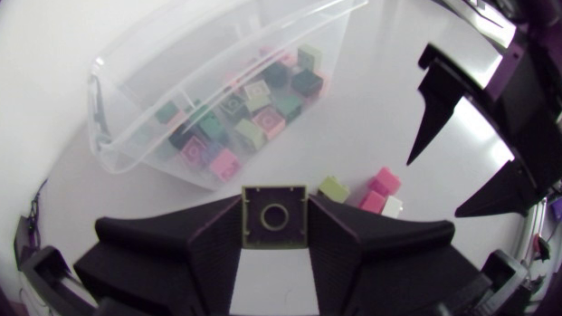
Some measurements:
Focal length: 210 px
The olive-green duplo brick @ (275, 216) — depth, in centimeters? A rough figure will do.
About 10 cm.

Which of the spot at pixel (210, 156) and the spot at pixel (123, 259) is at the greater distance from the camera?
The spot at pixel (210, 156).

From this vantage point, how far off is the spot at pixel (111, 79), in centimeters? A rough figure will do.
About 17 cm.

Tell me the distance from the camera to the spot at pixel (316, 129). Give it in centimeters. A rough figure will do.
About 28 cm.

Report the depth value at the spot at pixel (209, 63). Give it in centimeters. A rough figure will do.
About 10 cm.

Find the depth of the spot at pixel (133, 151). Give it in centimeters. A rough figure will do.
About 9 cm.

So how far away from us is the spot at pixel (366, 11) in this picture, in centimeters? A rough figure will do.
About 42 cm.

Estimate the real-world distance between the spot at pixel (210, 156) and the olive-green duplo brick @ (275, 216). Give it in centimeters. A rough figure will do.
About 11 cm.

